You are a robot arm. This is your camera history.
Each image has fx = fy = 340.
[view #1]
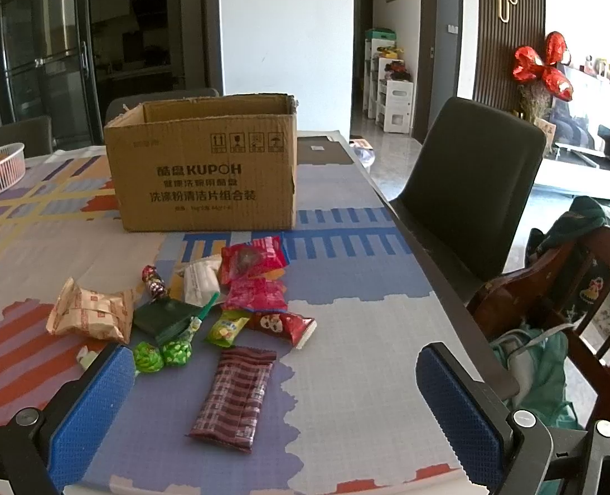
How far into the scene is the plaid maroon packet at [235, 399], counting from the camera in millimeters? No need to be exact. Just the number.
226

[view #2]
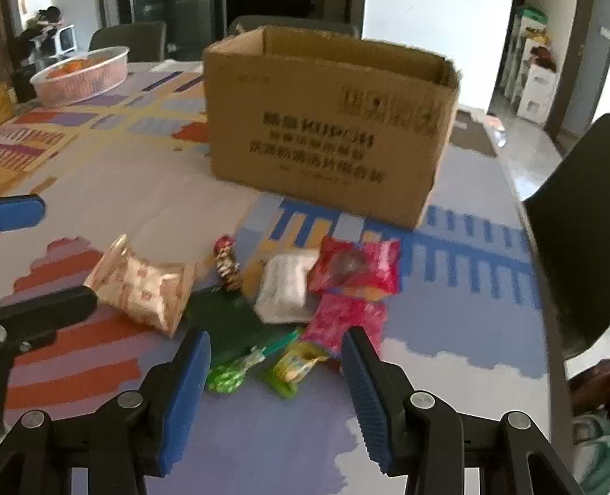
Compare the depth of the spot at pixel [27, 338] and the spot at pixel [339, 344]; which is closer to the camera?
spot at pixel [27, 338]

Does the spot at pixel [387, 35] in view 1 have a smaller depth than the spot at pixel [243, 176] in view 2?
no

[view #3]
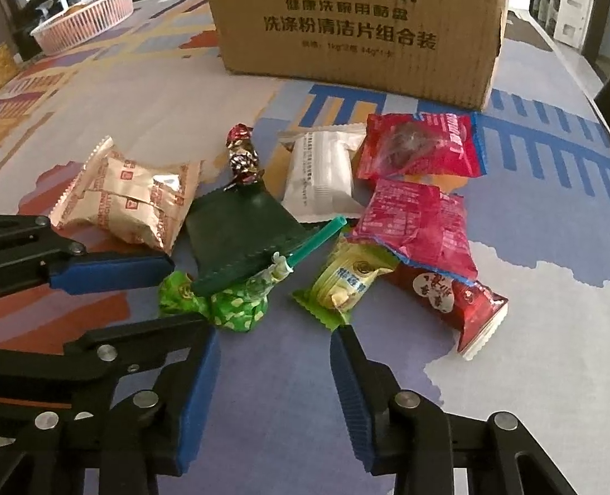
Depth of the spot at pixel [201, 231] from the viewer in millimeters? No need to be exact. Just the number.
159

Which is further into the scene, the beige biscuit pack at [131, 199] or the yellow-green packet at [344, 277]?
beige biscuit pack

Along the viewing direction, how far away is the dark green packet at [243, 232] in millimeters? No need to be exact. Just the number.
148

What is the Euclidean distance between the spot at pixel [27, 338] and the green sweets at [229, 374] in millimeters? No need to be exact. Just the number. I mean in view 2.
128

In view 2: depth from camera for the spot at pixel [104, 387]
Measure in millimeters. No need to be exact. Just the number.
196

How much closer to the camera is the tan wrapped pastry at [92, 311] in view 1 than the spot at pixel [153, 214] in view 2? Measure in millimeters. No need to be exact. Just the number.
68

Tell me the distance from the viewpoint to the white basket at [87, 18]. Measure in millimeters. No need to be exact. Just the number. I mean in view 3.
458

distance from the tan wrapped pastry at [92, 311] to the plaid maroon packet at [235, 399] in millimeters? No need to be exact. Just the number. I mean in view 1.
152

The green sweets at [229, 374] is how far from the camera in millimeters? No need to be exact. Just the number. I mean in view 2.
196

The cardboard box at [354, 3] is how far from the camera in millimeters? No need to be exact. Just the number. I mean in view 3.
193

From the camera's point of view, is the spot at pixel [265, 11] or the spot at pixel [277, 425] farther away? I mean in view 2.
spot at pixel [265, 11]

